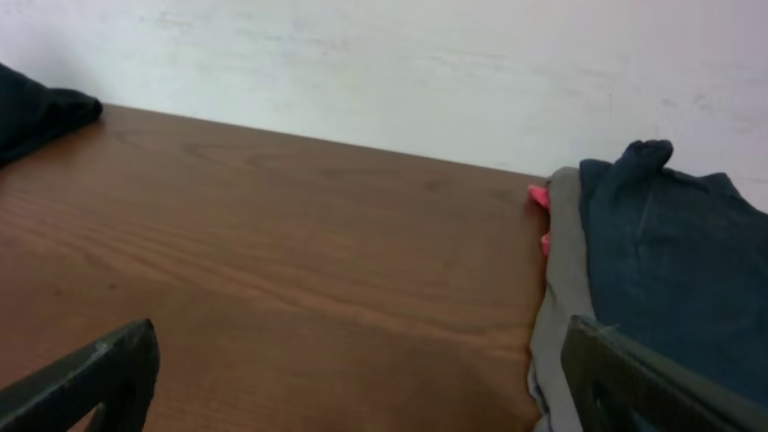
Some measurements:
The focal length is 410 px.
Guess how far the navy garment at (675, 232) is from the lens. 0.384 metres.
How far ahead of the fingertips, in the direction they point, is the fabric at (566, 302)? 0.191 metres.
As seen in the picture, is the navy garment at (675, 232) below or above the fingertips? Above.
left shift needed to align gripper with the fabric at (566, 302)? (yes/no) No.
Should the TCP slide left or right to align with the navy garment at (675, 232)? Right.
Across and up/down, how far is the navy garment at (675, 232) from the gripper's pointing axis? Right by 0.298 metres and down by 0.115 metres.
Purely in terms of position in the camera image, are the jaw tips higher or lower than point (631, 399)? Higher.
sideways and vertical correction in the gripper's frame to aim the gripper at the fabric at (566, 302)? Right by 0.164 metres and down by 0.136 metres.
